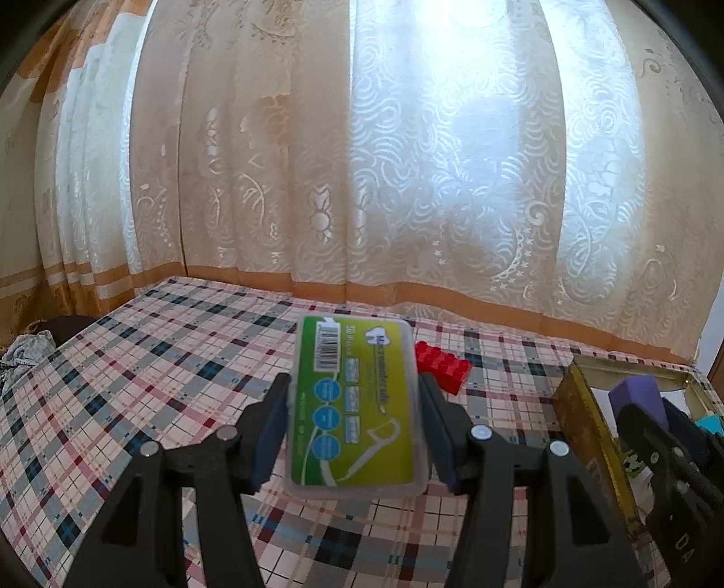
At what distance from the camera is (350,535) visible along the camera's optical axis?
12.1 cm

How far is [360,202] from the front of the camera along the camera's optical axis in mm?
312

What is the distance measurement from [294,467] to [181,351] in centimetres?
24.7

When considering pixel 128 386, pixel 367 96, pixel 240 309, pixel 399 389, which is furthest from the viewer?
pixel 240 309

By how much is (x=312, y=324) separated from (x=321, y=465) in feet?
0.189

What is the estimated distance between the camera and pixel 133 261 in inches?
16.43

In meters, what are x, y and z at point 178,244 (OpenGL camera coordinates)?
(-0.318, 0.118, -0.420)

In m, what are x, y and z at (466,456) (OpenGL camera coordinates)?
(0.033, -0.044, -0.069)

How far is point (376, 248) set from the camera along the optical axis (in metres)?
0.342

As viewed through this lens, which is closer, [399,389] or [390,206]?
[399,389]

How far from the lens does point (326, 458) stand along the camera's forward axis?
3.31 inches

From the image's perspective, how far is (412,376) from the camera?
0.108 m

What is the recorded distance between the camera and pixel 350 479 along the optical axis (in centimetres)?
8.1

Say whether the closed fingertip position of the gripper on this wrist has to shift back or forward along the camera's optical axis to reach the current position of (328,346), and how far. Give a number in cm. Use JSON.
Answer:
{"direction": "back", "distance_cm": 2.0}

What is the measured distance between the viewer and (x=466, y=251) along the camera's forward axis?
12.90 inches

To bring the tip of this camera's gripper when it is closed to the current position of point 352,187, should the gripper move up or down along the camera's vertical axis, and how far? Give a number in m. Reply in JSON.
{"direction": "up", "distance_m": 0.178}

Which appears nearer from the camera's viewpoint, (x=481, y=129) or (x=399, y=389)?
(x=399, y=389)

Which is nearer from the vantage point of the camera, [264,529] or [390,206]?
[264,529]

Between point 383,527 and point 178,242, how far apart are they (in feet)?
1.672

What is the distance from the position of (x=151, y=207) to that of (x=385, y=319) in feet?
1.601

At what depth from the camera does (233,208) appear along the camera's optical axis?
1.193 feet

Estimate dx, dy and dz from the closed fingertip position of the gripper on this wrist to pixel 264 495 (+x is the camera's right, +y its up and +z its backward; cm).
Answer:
(-5.6, -8.3, -0.9)

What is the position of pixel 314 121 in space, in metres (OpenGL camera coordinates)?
(-0.047, 0.222, -0.269)

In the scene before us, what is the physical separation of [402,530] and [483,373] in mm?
189

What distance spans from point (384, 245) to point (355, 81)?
210 millimetres

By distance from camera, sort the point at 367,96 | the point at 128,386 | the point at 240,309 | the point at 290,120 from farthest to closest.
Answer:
the point at 240,309, the point at 290,120, the point at 367,96, the point at 128,386

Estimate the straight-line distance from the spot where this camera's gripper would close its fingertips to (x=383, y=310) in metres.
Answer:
0.244
